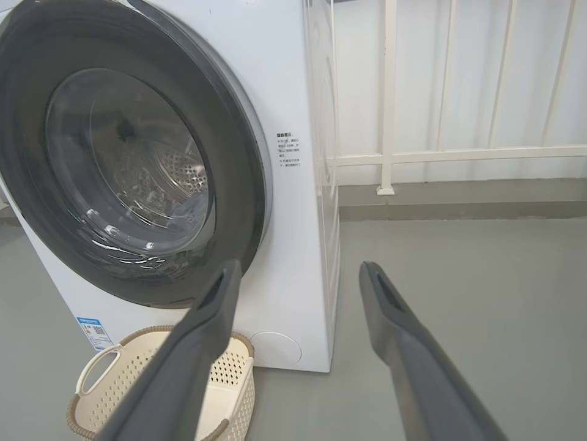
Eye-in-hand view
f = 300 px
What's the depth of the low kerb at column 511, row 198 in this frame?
I'd estimate 107.5cm.
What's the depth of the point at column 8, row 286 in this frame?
I'd estimate 101.6cm.
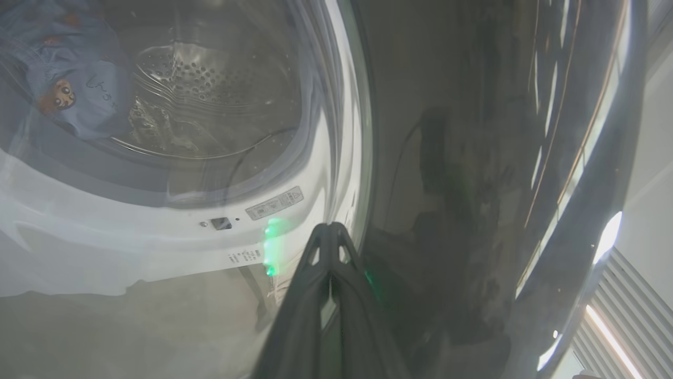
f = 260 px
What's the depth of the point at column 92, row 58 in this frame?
I'd estimate 25.1cm.
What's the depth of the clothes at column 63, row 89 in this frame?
I'd estimate 22.9cm.
